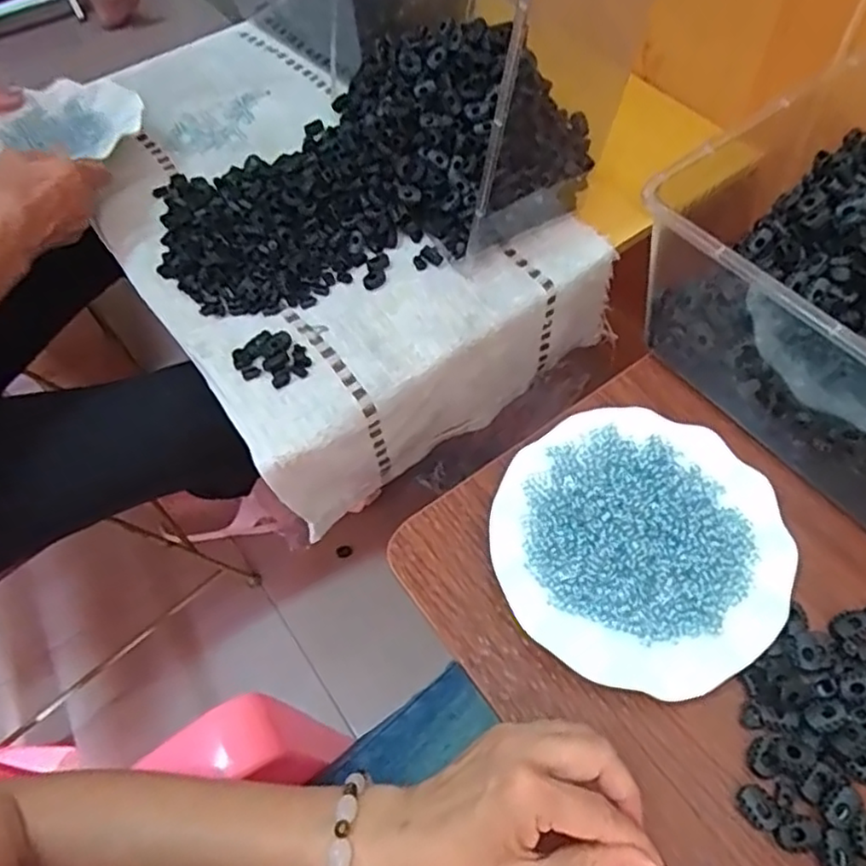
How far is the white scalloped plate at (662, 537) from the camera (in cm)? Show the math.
Edges: (490, 555), (798, 555)
Actual size ≈ 20.2 cm
Size in the image = 798 − 490 = 308 px
Focal length ≈ 660 px
Distance from the camera = focal length × actual size ÷ size in the image = 660 × 20.2 ÷ 308 = 43.3 cm
